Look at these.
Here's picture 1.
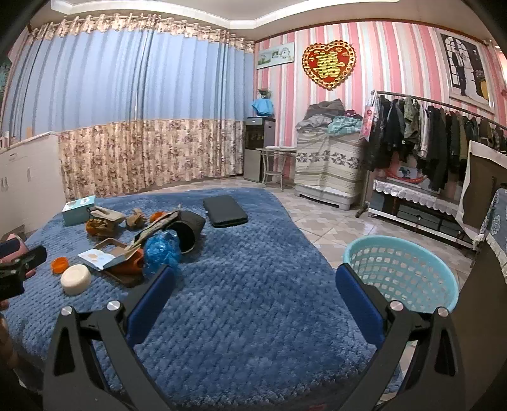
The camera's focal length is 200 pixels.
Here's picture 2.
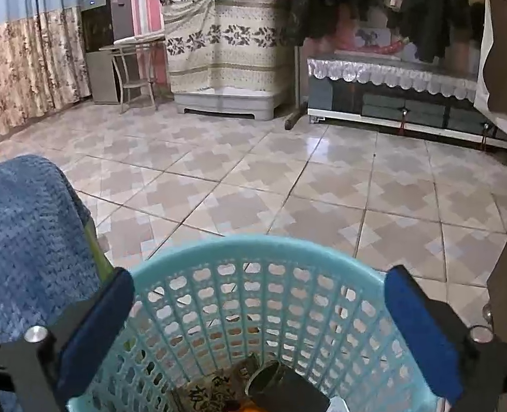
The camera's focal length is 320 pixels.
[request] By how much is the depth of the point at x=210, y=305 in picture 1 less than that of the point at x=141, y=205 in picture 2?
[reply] 1016 mm
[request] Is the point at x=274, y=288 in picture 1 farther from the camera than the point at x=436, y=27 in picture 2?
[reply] no
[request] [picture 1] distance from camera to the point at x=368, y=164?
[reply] 1614 mm
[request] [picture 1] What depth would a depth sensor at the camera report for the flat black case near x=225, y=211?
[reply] 454 mm
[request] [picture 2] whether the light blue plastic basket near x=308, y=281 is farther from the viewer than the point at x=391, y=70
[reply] no
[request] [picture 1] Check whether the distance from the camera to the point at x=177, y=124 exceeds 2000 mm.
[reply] yes
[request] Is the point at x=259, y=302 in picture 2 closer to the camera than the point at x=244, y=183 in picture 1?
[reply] yes
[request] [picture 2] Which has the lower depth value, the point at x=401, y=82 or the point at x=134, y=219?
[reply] the point at x=134, y=219
